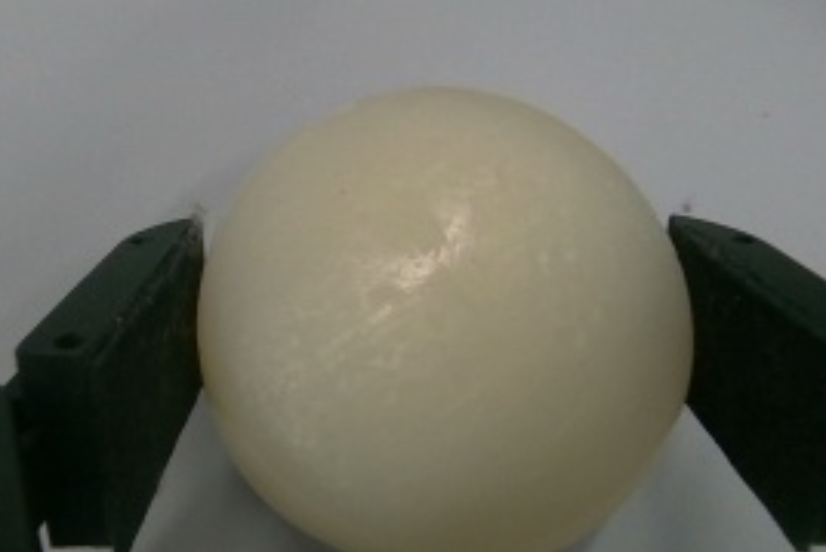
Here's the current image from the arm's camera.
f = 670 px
Q1. 1.3 inches of clearance, enough for the cream ball?
A1. No.

Q2. How far does the camera sit from the cream ball in inches?
A2. 2.9 inches.

